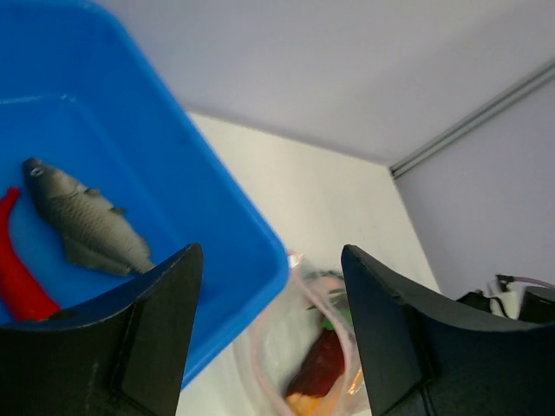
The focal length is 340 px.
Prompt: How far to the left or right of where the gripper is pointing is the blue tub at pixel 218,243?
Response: 7.1 cm left

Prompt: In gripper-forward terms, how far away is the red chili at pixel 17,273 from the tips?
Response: 7.1 cm

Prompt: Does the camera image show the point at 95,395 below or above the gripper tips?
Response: below

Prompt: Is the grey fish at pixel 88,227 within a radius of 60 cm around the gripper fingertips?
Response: yep

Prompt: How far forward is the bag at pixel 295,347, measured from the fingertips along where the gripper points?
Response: 7.8 cm

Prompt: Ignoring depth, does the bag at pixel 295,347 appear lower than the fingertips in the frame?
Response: yep

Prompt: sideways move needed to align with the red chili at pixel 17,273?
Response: 23.7 cm left

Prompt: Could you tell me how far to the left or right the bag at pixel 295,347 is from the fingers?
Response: 2.4 cm right

